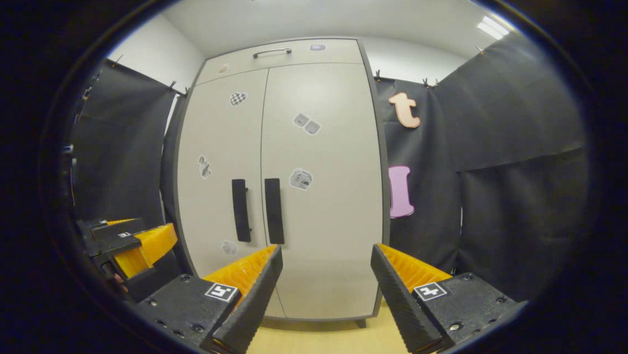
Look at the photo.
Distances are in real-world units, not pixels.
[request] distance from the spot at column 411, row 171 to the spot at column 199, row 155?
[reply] 96.3 centimetres
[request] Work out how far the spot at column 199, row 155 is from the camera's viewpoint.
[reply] 37.0 centimetres
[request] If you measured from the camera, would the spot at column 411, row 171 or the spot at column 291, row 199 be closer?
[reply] the spot at column 291, row 199
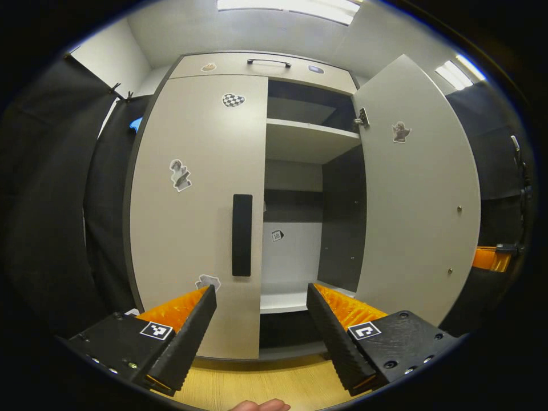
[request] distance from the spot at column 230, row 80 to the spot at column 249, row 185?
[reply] 28.4 centimetres
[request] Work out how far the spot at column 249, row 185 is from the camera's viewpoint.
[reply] 29.9 centimetres
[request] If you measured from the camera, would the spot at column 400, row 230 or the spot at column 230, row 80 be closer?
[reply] the spot at column 400, row 230
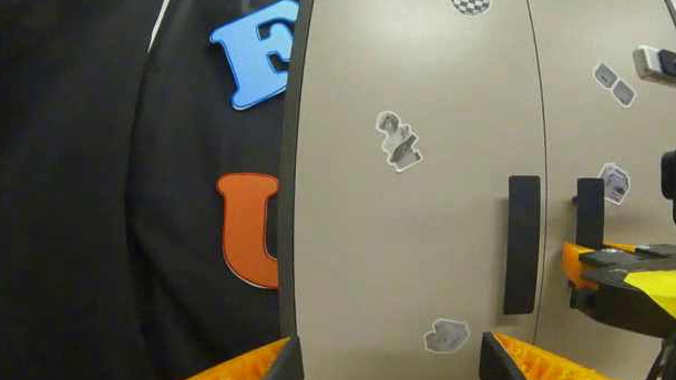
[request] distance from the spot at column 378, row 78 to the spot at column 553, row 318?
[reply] 32.5 centimetres
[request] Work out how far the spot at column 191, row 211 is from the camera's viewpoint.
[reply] 69.7 centimetres
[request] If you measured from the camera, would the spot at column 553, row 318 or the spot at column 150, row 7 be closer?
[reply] the spot at column 553, row 318
